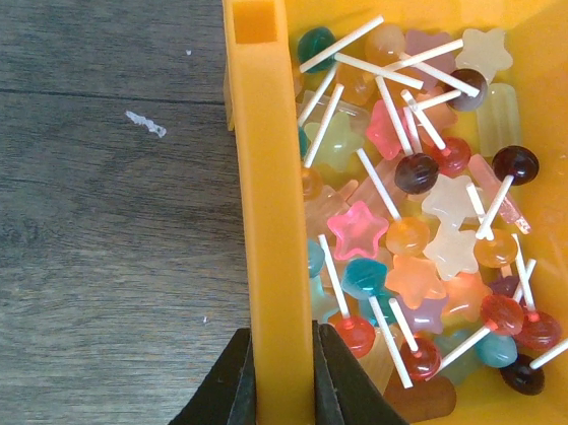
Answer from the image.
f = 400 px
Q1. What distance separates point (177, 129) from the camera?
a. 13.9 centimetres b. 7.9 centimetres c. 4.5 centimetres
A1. a. 13.9 centimetres

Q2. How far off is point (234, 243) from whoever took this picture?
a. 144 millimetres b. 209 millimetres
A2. a. 144 millimetres

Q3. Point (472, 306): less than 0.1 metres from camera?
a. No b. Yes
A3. a. No

